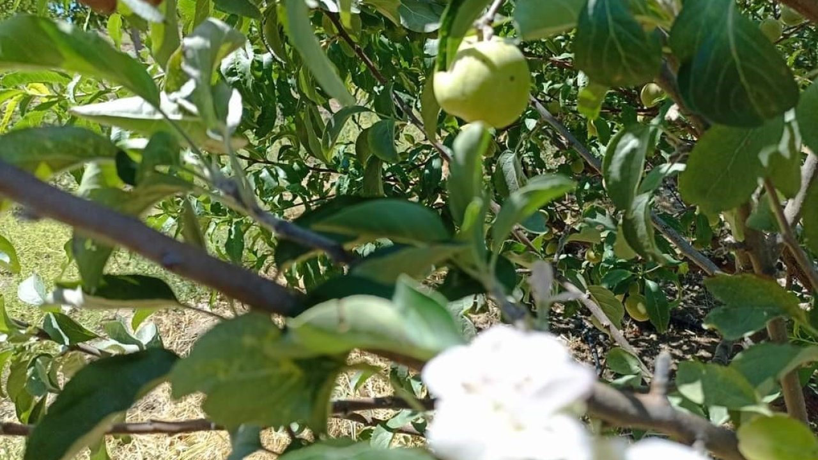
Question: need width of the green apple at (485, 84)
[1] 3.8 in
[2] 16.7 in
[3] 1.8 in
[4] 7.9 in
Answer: 3

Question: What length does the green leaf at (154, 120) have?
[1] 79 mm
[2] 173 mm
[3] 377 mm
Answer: 1

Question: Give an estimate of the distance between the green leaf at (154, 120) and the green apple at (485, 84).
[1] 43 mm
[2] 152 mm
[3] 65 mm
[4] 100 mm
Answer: 2

